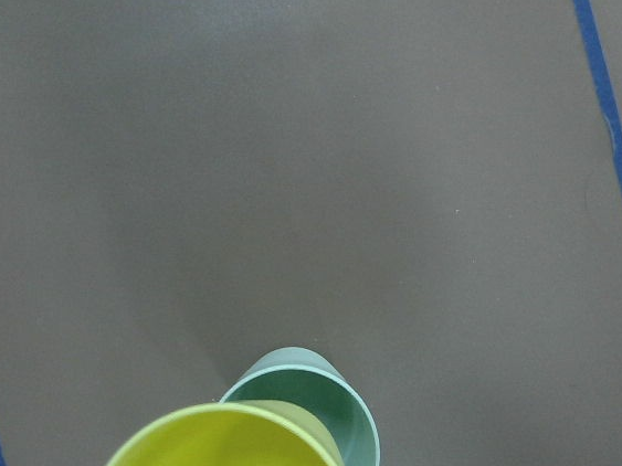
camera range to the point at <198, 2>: 29.9cm.
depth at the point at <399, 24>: 30.4cm.
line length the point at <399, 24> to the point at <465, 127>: 7.2cm.
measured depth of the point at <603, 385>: 30.9cm.
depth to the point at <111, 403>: 29.8cm.
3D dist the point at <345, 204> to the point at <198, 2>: 14.6cm.
